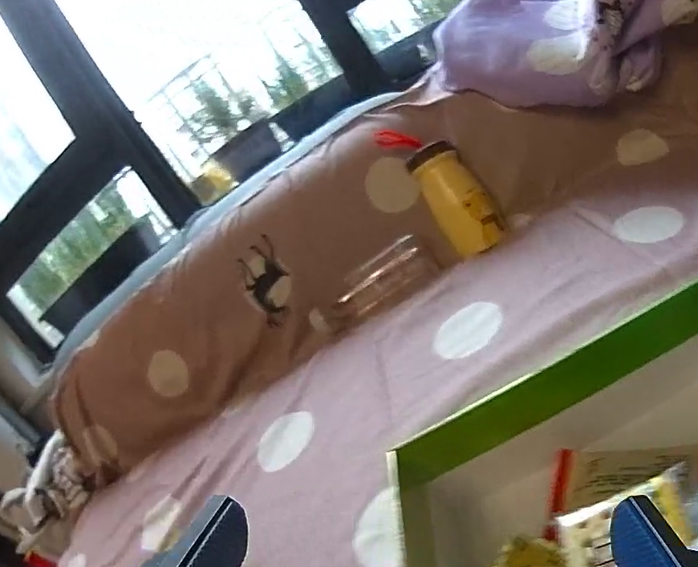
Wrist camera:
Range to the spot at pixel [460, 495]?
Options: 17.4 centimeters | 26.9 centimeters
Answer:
26.9 centimeters
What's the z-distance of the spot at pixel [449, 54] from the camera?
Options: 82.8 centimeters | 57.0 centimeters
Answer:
57.0 centimeters
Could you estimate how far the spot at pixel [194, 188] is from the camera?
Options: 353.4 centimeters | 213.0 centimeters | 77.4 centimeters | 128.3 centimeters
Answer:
128.3 centimeters
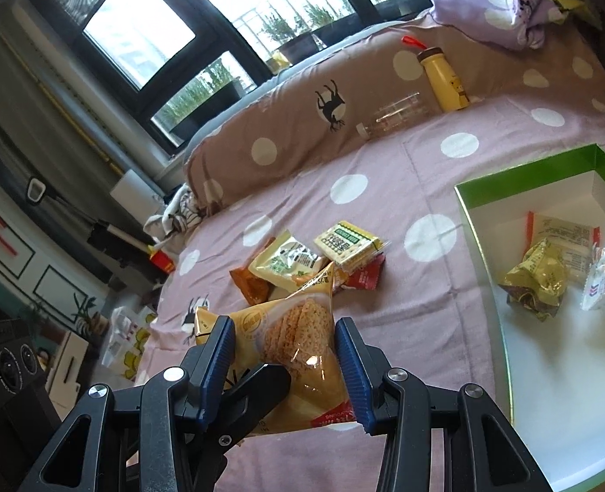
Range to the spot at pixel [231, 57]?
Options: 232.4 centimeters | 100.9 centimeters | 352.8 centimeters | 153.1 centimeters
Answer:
100.9 centimeters
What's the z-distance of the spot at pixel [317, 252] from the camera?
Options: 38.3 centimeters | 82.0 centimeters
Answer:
38.3 centimeters
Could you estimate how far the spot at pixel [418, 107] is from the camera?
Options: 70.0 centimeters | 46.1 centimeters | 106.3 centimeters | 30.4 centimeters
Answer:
46.1 centimeters
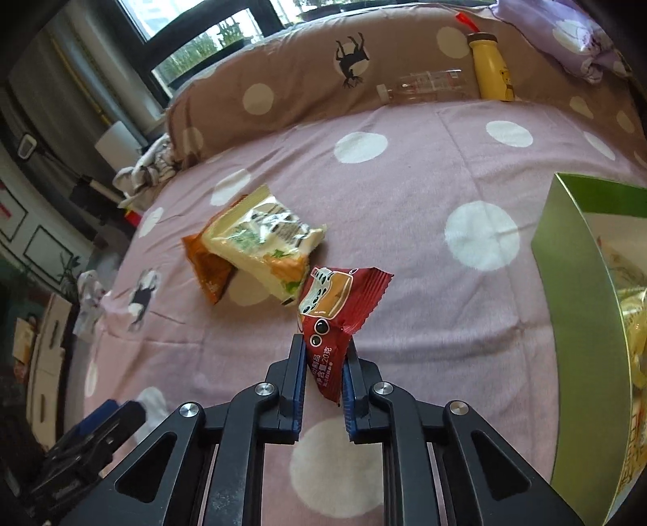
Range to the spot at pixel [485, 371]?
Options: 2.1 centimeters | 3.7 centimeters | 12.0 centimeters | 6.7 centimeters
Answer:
12.0 centimeters
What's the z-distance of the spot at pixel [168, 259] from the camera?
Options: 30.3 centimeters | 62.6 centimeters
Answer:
30.3 centimeters
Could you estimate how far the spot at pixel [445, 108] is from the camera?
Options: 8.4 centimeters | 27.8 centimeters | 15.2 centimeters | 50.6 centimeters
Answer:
27.8 centimeters
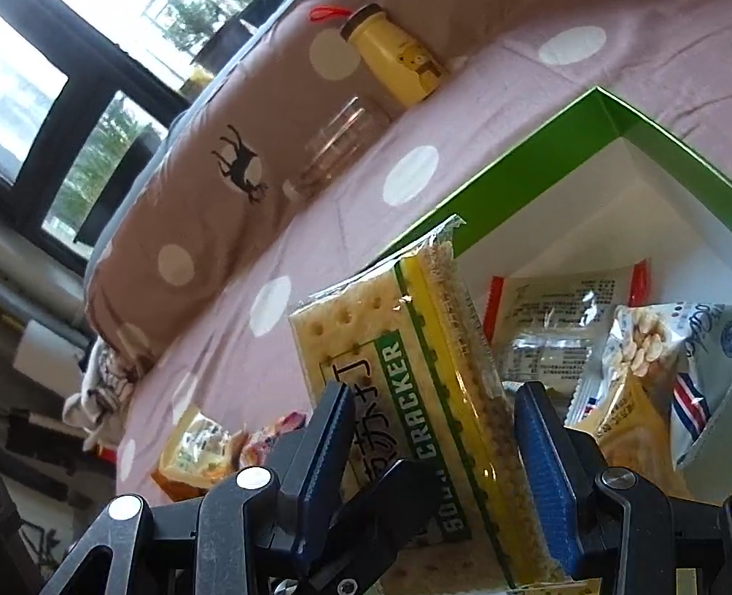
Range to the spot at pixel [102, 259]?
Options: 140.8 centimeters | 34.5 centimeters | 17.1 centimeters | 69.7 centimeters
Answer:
69.7 centimeters
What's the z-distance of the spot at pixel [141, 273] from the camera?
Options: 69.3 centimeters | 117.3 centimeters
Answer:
69.3 centimeters
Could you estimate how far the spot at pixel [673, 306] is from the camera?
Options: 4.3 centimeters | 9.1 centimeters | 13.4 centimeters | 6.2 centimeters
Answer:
13.4 centimeters
